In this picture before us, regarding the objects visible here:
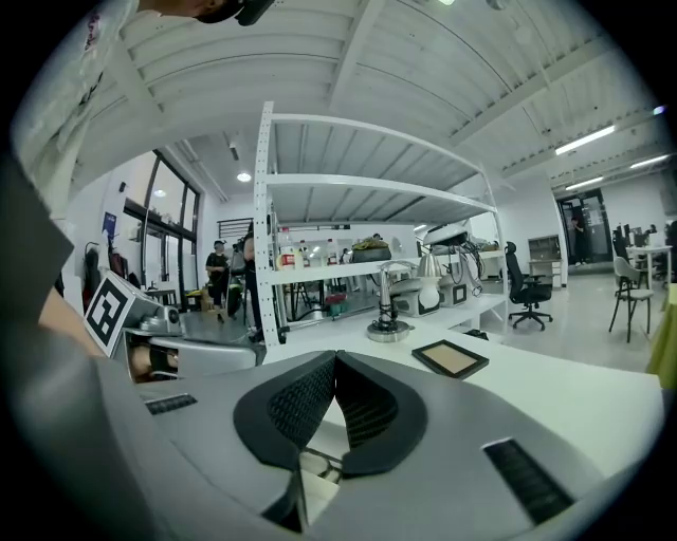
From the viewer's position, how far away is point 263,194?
57.3 cm

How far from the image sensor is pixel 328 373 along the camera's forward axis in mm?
96

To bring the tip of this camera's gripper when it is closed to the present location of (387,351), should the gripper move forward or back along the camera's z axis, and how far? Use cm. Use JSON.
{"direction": "forward", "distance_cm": 30.6}

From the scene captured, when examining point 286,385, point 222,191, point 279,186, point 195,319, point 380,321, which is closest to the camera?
point 286,385

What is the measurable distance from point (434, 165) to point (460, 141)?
1.44 m

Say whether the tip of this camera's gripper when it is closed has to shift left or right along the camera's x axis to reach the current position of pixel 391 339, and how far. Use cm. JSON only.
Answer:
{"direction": "right", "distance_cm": 17.6}

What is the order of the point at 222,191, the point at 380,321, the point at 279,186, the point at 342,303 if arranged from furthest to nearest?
the point at 222,191 → the point at 342,303 → the point at 279,186 → the point at 380,321

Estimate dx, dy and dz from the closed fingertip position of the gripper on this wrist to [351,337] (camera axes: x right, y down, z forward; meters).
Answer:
(0.054, 0.193, 0.442)

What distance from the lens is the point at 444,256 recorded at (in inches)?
32.24

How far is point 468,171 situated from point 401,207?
939mm

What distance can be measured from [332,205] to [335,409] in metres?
1.00

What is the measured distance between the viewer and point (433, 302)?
0.34 meters

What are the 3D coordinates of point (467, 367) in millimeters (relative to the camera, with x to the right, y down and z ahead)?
(264, 201, 245)

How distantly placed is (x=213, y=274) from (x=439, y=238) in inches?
139.35

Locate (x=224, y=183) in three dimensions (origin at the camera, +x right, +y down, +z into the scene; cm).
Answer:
(-414.9, -315.2, 466.0)

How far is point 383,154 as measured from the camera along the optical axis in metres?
1.02

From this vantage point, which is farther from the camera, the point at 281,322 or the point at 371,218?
the point at 371,218

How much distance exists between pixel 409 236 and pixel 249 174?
5482 millimetres

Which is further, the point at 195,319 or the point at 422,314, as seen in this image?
the point at 195,319

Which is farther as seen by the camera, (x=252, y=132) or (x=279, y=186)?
(x=252, y=132)

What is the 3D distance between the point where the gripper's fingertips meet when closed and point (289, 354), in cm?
42.8

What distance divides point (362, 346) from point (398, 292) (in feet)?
2.30

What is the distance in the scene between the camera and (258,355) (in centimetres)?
14.3

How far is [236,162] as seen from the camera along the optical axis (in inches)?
150.63

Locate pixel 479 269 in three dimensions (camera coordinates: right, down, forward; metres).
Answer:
(0.955, 0.002, 0.874)

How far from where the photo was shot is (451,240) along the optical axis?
94.8cm

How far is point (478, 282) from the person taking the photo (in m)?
0.84
